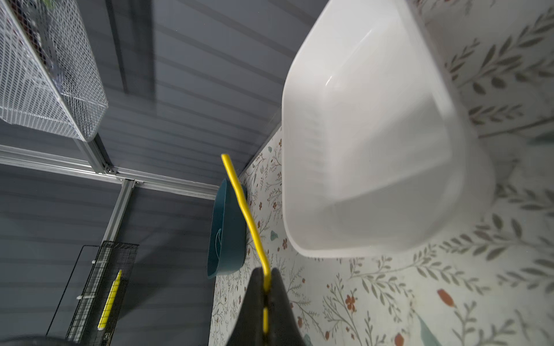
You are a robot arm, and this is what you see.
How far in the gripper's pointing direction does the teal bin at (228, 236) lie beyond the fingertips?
About 291mm.
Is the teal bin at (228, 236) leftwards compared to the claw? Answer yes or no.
Yes.
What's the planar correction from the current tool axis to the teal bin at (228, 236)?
Left by 90mm / down by 260mm.
